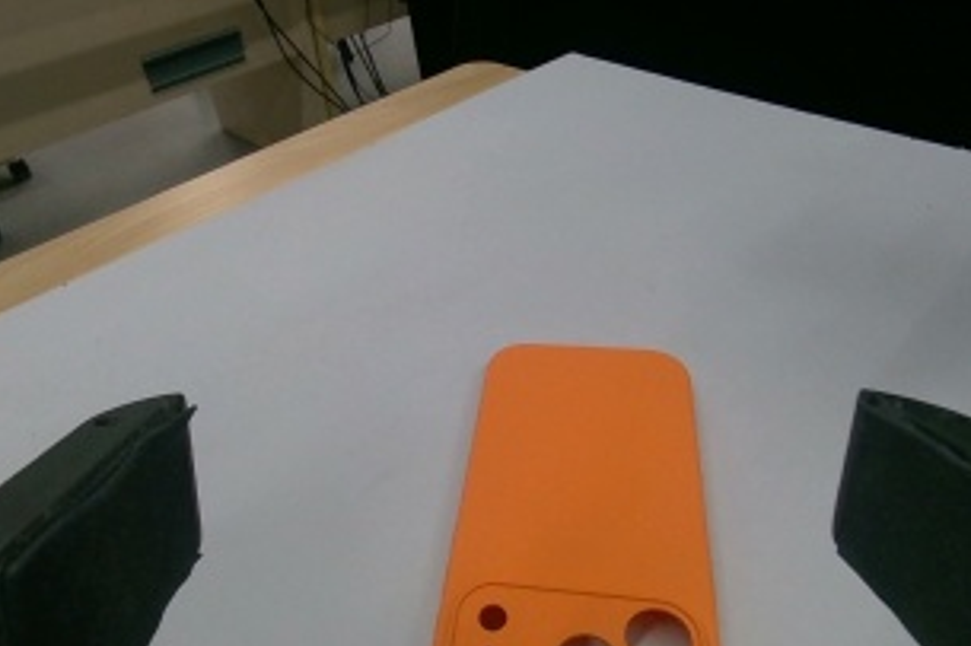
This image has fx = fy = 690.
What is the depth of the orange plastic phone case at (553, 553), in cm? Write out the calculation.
Physical span ≈ 7.4 cm
Endpoints: (453, 553), (708, 553)
Span in the image = 708 − 453 = 255 px
Distance = focal length × physical span ÷ span in the image = 690 × 7.4 ÷ 255 = 20.0 cm
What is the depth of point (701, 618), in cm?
18.6
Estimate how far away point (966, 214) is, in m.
0.33
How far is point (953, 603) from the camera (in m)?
0.08
